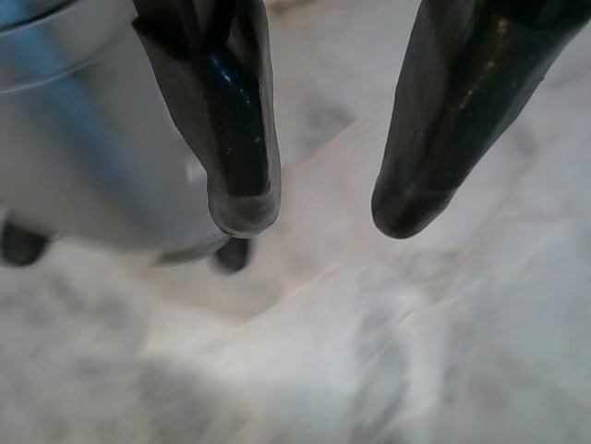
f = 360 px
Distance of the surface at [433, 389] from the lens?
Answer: Around 24.3in.
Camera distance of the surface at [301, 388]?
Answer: Around 23.4in.
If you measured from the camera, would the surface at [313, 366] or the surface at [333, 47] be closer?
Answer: The surface at [313, 366].
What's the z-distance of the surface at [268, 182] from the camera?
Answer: Around 2.8in.
